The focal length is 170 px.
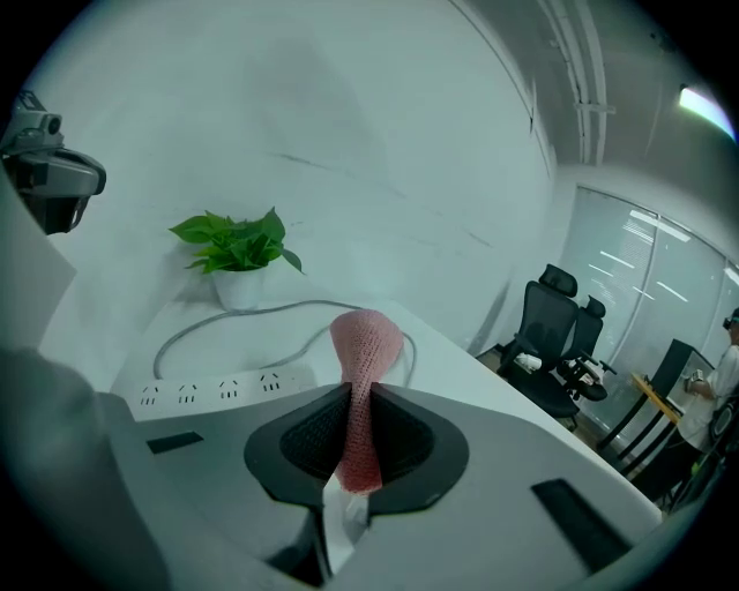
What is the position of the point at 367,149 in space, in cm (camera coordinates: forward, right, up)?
(34.5, -0.1, 35.6)

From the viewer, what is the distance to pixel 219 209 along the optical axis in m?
0.256

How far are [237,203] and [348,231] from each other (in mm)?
253

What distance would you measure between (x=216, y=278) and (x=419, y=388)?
0.384 metres

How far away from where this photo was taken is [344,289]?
47.8 cm

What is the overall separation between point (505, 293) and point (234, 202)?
1.820m

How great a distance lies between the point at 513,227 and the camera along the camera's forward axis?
91.7 centimetres

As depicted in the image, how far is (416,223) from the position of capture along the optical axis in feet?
1.679

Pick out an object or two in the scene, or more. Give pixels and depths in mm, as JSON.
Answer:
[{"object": "white pot", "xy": [239, 286], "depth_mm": 260}]

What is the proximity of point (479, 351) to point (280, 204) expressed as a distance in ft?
6.790

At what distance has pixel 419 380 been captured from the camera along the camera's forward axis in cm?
25.9

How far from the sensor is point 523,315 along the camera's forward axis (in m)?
1.002

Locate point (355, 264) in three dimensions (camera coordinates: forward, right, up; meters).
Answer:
(0.465, -0.035, 0.088)

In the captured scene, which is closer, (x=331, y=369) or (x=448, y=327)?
(x=331, y=369)

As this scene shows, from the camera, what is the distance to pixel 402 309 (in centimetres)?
51.3

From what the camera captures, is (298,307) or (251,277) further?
(298,307)

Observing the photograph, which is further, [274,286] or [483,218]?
[483,218]

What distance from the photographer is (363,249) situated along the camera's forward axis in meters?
0.459
